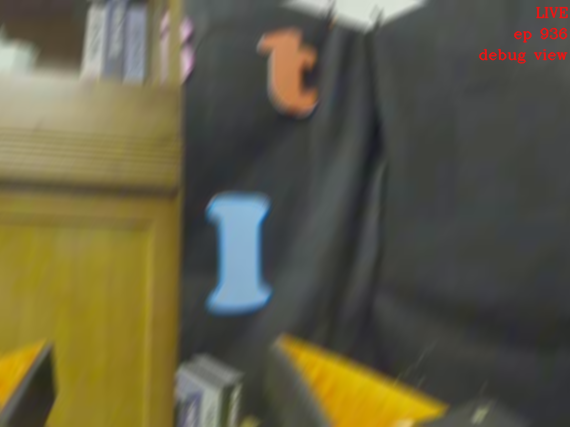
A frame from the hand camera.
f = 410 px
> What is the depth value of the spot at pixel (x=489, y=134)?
96.3 centimetres.
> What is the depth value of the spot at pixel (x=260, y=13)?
107.5 centimetres.
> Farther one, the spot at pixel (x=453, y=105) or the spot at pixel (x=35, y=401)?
The spot at pixel (x=453, y=105).
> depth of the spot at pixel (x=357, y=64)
123.8 centimetres.
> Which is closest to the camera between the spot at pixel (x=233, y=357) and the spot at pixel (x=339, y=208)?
The spot at pixel (x=233, y=357).
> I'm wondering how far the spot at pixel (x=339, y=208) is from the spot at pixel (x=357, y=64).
55.1 centimetres.
